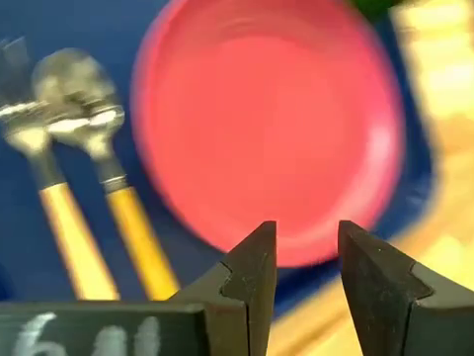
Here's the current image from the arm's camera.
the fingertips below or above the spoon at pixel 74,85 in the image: below
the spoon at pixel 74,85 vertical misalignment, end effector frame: up by 0.043 m
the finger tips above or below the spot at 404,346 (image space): above
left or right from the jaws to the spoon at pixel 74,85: left
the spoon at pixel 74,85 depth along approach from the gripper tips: 0.132 m
